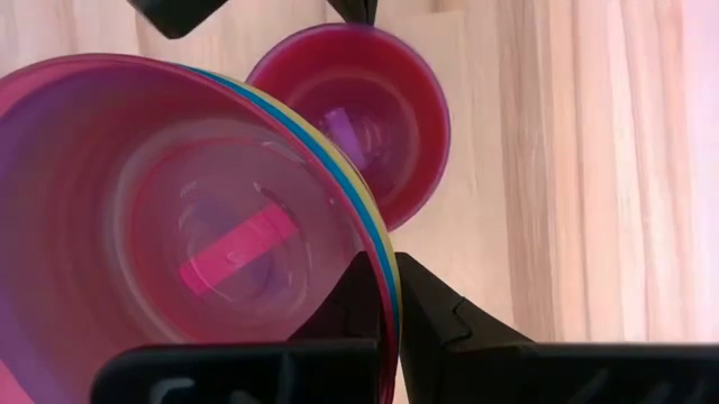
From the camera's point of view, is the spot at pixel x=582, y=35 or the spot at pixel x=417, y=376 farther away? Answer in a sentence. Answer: The spot at pixel x=582, y=35 sits farther back.
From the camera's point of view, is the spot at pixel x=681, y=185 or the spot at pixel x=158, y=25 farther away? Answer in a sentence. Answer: The spot at pixel x=681, y=185 sits farther back.
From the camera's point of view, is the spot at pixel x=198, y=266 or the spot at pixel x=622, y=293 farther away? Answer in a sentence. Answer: The spot at pixel x=622, y=293 sits farther back.
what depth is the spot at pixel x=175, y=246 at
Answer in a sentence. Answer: The camera is 13.7 centimeters from the spot at pixel x=175, y=246.
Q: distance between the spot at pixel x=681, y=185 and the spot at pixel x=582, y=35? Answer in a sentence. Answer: They're about 12.2 centimeters apart.
